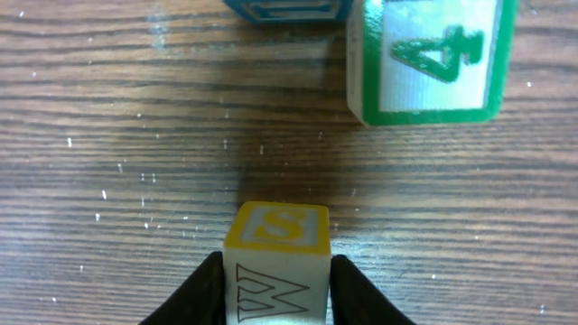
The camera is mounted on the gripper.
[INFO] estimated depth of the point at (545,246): 10.2 cm.
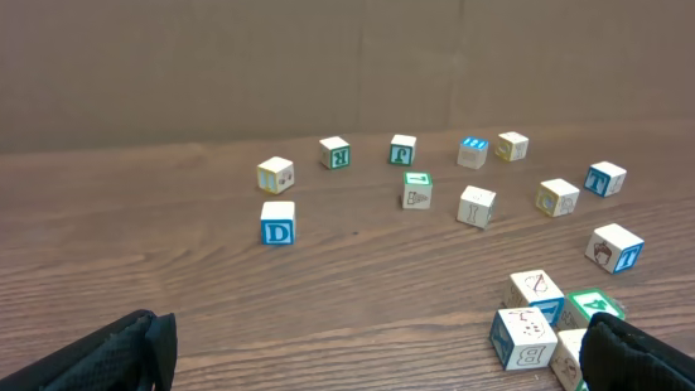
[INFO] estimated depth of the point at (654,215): 44.8 cm.
